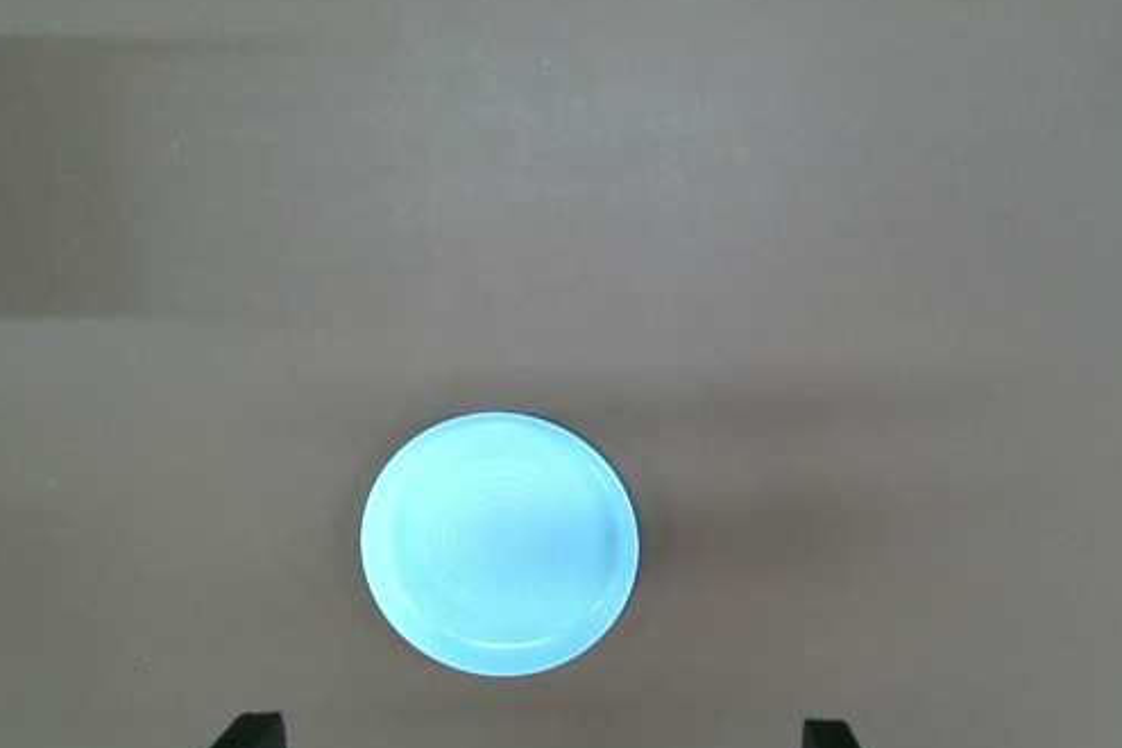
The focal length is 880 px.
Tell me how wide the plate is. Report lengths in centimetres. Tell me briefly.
It measures about 18.8 cm.
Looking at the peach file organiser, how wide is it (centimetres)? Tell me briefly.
I can't find the peach file organiser in this picture.
